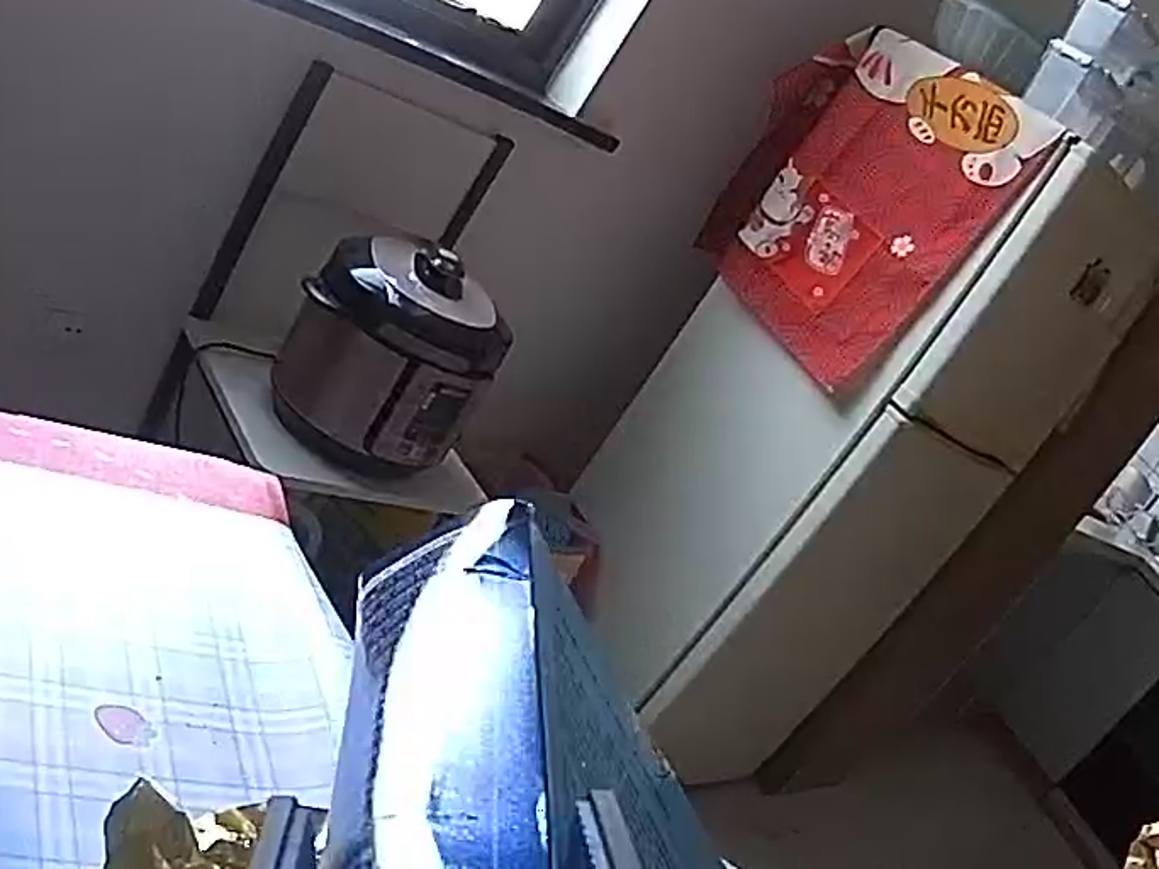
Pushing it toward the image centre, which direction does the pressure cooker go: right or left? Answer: Right
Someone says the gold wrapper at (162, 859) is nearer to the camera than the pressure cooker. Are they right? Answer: Yes
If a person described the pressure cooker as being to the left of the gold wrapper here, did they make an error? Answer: Yes
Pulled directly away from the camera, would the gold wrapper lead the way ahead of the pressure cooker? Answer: No
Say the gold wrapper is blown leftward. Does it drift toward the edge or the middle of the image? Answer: The edge
